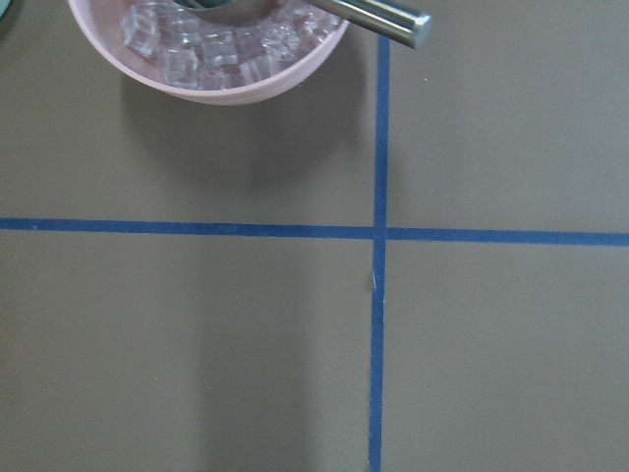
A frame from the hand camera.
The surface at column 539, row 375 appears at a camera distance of 13.9 inches.
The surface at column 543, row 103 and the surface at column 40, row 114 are 16.5 inches apart.
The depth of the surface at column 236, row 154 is 14.8 inches.
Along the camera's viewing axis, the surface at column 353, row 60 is 14.7 inches out.
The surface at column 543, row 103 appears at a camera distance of 14.3 inches.
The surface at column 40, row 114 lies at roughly 15.3 inches from the camera.
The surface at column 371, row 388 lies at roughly 14.2 inches from the camera.
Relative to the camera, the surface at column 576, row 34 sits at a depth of 14.3 inches.
